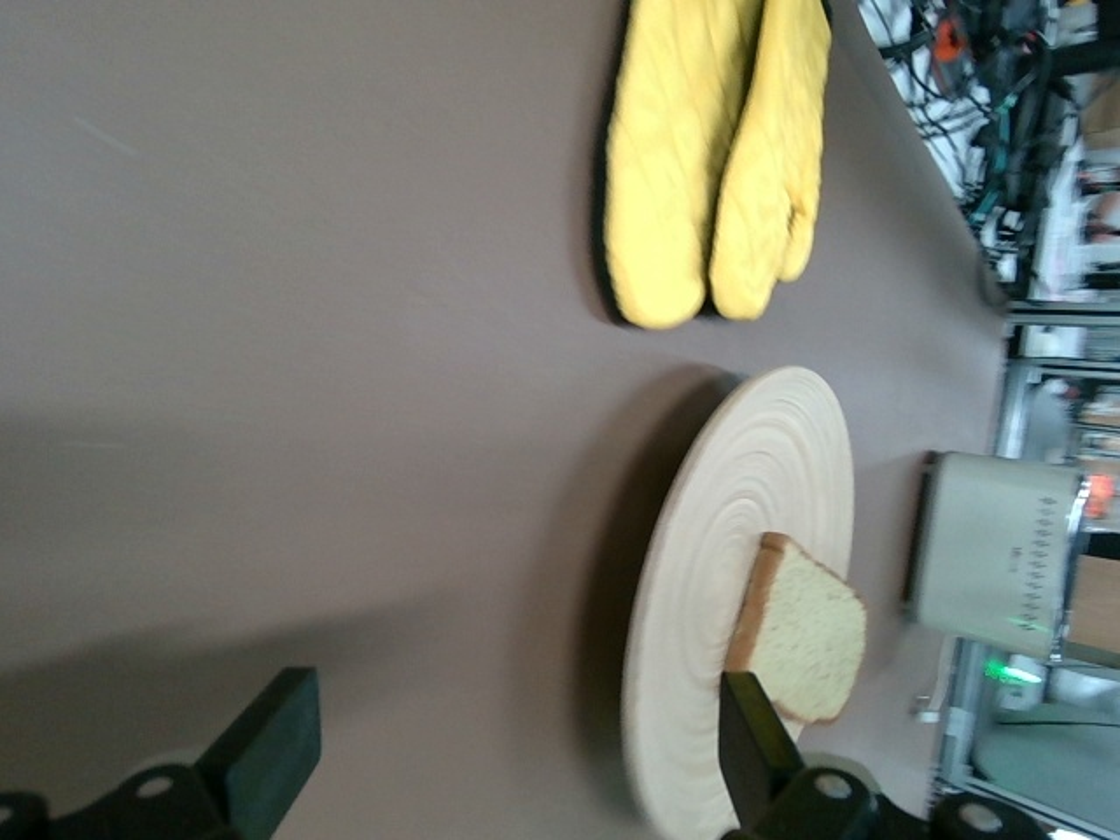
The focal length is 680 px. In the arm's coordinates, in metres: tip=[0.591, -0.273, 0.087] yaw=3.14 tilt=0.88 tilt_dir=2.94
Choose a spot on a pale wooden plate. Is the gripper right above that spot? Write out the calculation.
Pale wooden plate: pixel (734, 525)
Where the gripper would land: (324, 580)
Gap right in the picture ≈ 0.243 m
Gap up in the picture ≈ -0.055 m (measured in the arm's xy plane; from this camera angle, the point appears above the landing spot)
Picture right, in the arm's axes = (cos(yaw), sin(yaw)) = (cos(3.14), sin(3.14)) = (-1.000, 0.002)
Picture up, in the arm's axes = (-sin(yaw), cos(yaw)) = (-0.002, -1.000)
Move = gap right × picture right + gap up × picture up = 0.243 × (-1.000, 0.002) + (-0.055) × (-0.002, -1.000) = (-0.243, 0.055) m
Target = tip + move = (0.591, -0.273) + (-0.243, 0.055) = (0.348, -0.218) m
Distance to move = √((-0.243)² + 0.055²) = 0.249 m
Lined up (within 0.02 m)? 0.249 ≥ 0.02, so no
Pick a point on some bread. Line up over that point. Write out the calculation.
Bread: pixel (816, 636)
Where the gripper would land: (324, 580)
Gap right in the picture ≈ 0.329 m
Gap up in the picture ≈ -0.159 m
Picture right, in the arm's axes = (cos(yaw), sin(yaw)) = (cos(3.14), sin(3.14)) = (-1.000, 0.002)
Picture up, in the arm's axes = (-sin(yaw), cos(yaw)) = (-0.002, -1.000)
Move = gap right × picture right + gap up × picture up = 0.329 × (-1.000, 0.002) + (-0.159) × (-0.002, -1.000) = (-0.329, 0.160) m
Target = tip + move = (0.591, -0.273) + (-0.329, 0.160) = (0.262, -0.113) m
Distance to move = √((-0.329)² + 0.160²) = 0.366 m
Already lined up (within 0.02 m)? 0.366 ≥ 0.02, so no
